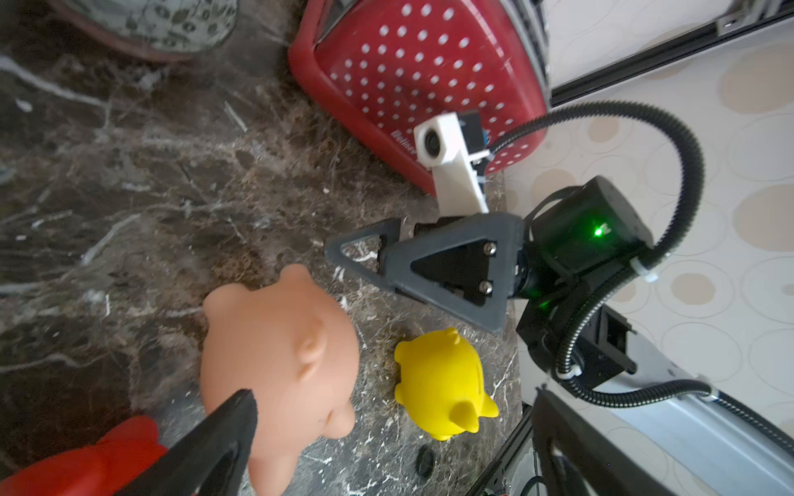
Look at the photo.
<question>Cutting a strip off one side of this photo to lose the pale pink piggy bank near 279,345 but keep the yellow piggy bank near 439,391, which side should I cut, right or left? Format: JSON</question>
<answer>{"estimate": "left"}</answer>
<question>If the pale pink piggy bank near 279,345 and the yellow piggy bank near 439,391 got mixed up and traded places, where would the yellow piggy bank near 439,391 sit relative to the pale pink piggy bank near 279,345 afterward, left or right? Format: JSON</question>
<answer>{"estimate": "left"}</answer>
